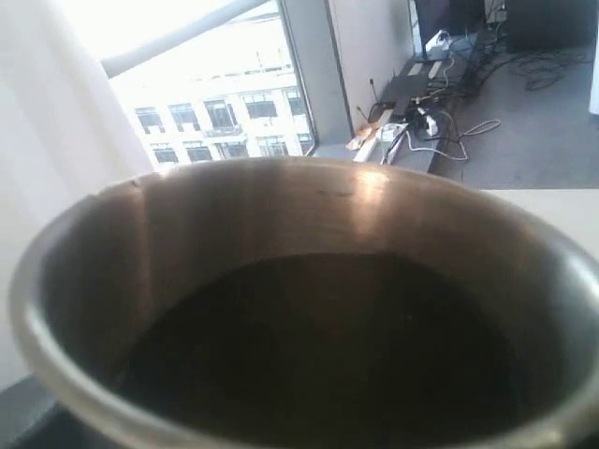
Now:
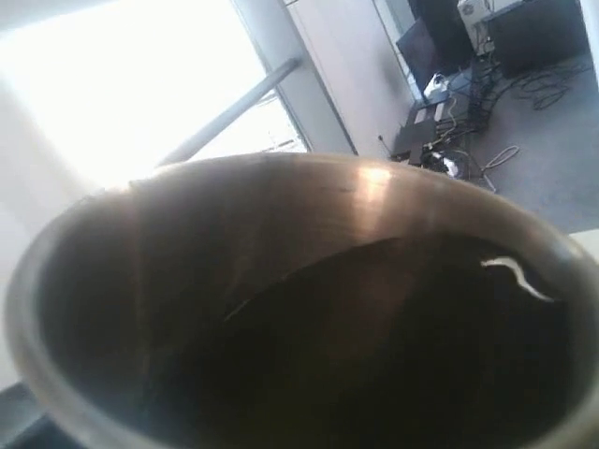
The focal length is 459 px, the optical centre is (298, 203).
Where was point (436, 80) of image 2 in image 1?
[440, 37]
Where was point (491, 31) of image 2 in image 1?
[507, 0]
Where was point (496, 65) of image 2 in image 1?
[502, 36]
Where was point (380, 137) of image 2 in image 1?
[371, 81]
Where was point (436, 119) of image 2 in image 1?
[430, 76]
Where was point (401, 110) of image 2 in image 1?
[399, 59]
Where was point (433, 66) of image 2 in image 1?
[441, 22]
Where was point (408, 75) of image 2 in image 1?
[415, 25]
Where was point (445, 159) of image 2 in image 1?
[428, 117]
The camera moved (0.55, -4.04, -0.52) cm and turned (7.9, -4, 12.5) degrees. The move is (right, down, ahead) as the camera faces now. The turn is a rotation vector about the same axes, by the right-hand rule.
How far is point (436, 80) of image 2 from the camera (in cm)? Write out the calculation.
Same point in image 1: (440, 37)
Lens distortion: small
Without the rotation = (440, 37) rotated by (-7.9, 4, -12.5) degrees = (437, 73)
Parallax in y = 73 − 80 = -7 px, too small to triangulate
Depth ≈ 324.6 cm
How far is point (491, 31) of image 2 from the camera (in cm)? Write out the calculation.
Same point in image 1: (507, 0)
Lens distortion: small
Without the rotation = (507, 0) rotated by (-7.9, 4, -12.5) degrees = (492, 25)
Parallax in y = 25 − 31 = -6 px, too small to triangulate
Depth ≈ 288.1 cm
